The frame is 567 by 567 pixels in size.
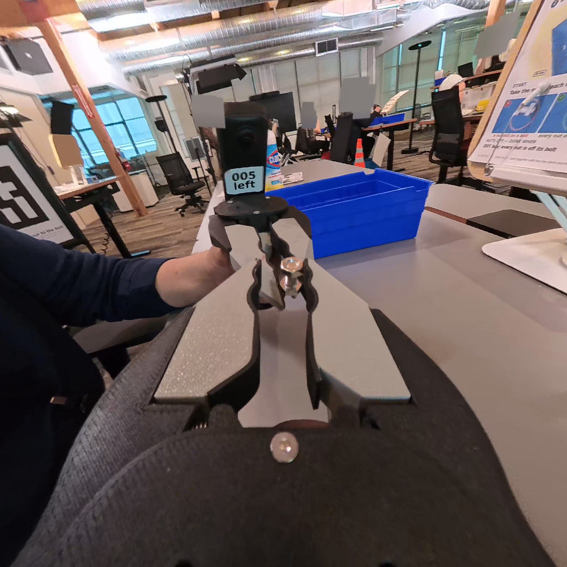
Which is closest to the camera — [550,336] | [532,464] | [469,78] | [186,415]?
[186,415]

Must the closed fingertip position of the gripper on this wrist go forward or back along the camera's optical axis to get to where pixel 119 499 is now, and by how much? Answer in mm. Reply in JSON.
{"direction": "back", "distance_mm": 110}

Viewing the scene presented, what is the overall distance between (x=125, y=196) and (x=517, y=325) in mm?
6152

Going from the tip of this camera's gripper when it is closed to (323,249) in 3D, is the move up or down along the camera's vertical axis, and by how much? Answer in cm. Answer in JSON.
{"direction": "up", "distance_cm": 4.9}

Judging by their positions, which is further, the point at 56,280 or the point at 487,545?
the point at 56,280

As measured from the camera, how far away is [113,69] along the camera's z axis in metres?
4.692

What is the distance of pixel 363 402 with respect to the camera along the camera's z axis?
0.063 m

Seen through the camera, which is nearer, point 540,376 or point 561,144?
point 540,376

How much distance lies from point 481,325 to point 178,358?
31.8 cm

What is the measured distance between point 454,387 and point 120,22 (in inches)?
219.23

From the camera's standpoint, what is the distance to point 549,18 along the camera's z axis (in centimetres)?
26.8

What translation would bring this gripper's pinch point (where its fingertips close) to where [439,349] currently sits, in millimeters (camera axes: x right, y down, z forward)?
(163, 84, 96)

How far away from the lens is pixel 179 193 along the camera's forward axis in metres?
4.008

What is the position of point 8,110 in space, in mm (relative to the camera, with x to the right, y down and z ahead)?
(-1606, -1013, 1388)

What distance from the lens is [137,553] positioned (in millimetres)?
37

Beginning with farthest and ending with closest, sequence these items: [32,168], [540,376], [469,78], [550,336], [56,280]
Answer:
[469,78], [32,168], [56,280], [550,336], [540,376]

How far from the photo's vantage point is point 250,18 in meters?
4.375

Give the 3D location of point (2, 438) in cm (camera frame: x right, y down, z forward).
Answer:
(-27.4, 15.2, 23.2)

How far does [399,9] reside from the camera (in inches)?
191.09

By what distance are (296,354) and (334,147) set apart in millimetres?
2501

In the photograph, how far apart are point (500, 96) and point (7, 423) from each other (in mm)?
696

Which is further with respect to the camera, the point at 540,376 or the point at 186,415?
the point at 540,376

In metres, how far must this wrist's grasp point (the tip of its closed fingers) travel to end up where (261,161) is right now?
0.135

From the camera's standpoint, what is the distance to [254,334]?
82 millimetres

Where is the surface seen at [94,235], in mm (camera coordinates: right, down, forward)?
(-3234, -824, 4061)

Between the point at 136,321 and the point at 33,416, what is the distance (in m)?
0.247

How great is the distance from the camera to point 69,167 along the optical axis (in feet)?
6.312
